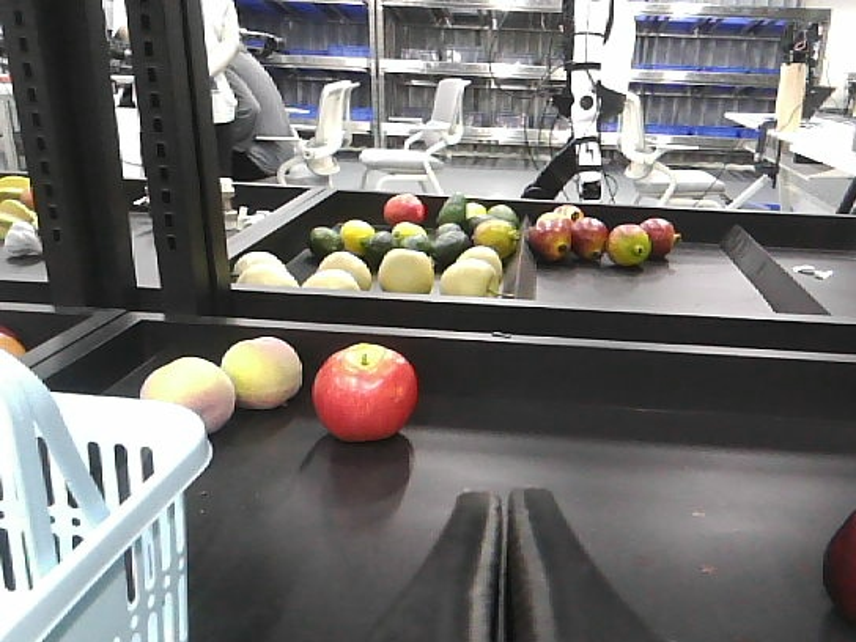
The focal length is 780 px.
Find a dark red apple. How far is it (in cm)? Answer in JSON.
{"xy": [663, 235], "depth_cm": 143.1}
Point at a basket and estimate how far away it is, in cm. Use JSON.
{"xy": [71, 472], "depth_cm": 33.0}
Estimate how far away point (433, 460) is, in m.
0.73
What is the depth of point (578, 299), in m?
1.21
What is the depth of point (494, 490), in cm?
68.0
